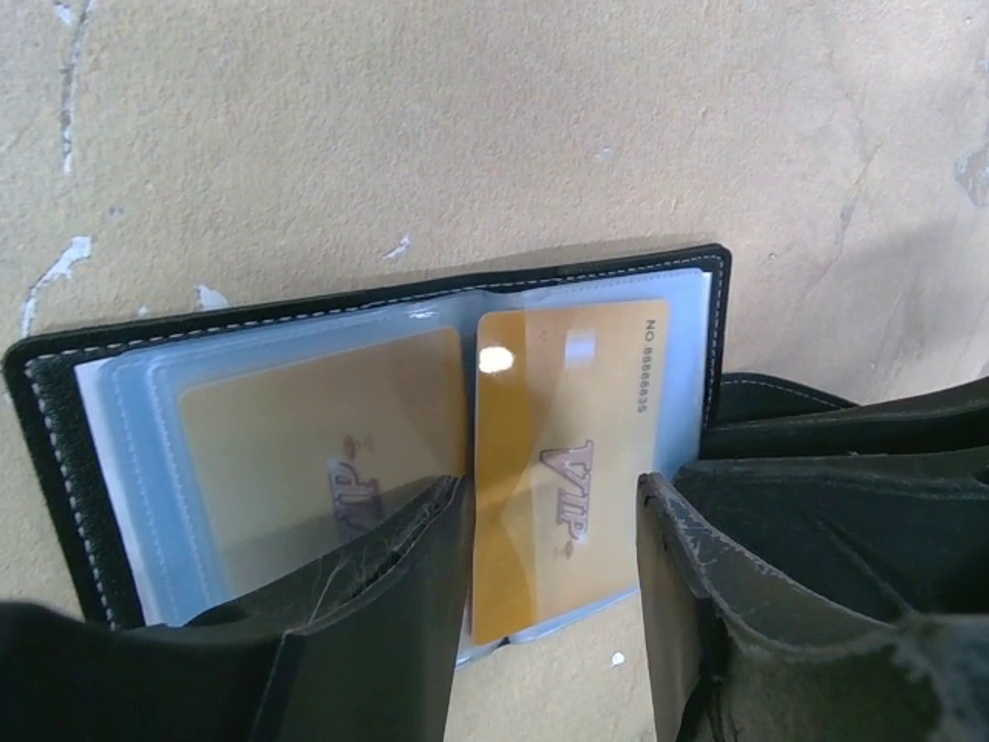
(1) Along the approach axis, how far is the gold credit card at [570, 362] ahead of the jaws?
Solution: I'd say 2.7 cm.
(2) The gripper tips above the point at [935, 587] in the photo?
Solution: Yes.
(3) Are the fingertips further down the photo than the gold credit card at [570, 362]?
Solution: Yes.
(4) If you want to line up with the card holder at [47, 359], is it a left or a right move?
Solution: Left for the card holder at [47, 359].
